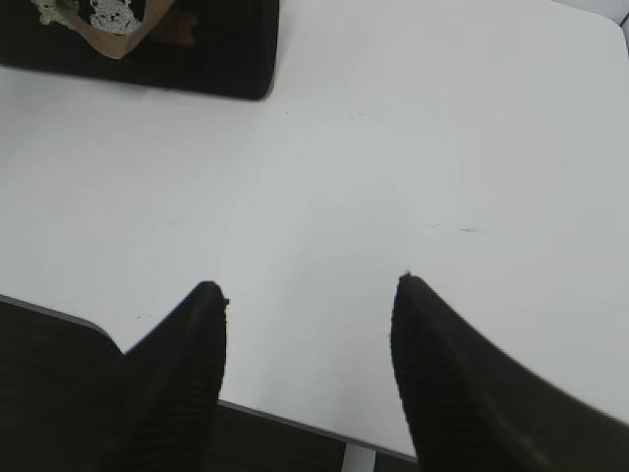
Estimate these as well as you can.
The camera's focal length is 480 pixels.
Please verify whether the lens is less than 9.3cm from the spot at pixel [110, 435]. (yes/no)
Yes

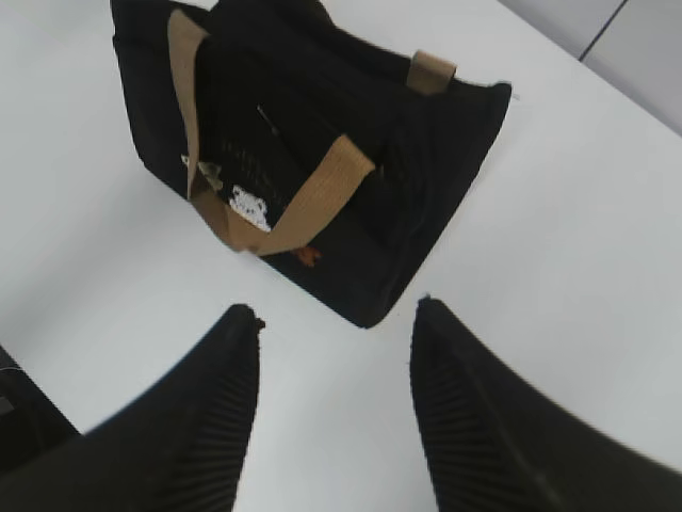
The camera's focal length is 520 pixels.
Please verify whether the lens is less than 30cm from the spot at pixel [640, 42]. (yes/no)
No

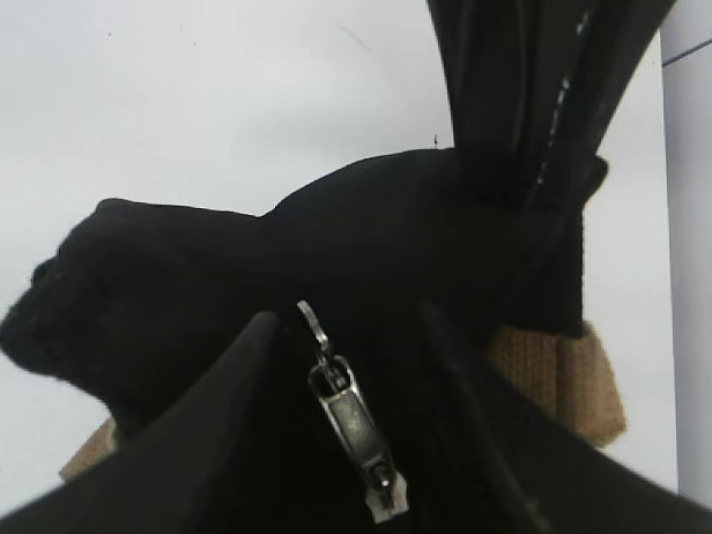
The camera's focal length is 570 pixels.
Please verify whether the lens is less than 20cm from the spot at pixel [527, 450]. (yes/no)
Yes

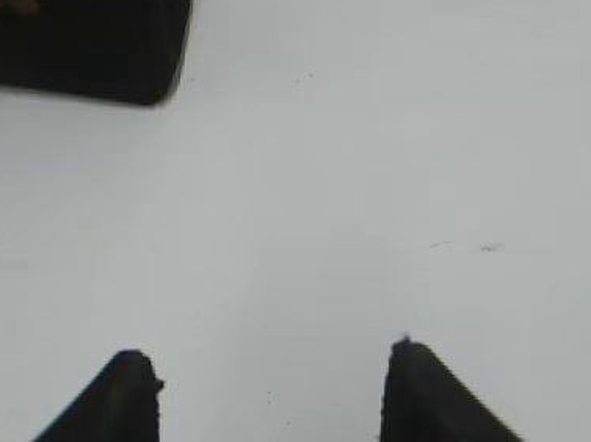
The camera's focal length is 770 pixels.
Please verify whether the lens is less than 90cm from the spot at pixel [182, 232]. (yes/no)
Yes

